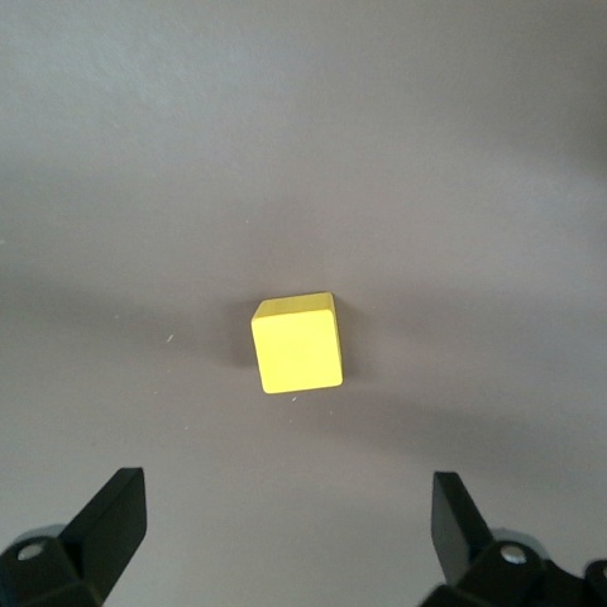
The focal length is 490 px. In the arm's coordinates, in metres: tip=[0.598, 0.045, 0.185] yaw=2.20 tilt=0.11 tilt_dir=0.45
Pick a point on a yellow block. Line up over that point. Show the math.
Yellow block: at (295, 335)
Where the gripper would land: (309, 354)
Gap right in the picture ≈ -0.009 m
Gap up in the picture ≈ 0.011 m
Picture right, in the arm's axes = (cos(yaw), sin(yaw)) = (cos(2.20), sin(2.20)) = (-0.589, 0.808)
Picture up, in the arm's axes = (-sin(yaw), cos(yaw)) = (-0.808, -0.589)
Move = gap right × picture right + gap up × picture up = -0.009 × (-0.589, 0.808) + 0.011 × (-0.808, -0.589) = (-0.004, -0.014) m
Target = tip + move = (0.598, 0.045) + (-0.004, -0.014) = (0.594, 0.031) m
Length of the move = √((-0.004)² + (-0.014)²) = 0.015 m
Lined up before moving (within 0.02 m)? 0.015 < 0.02, so yes
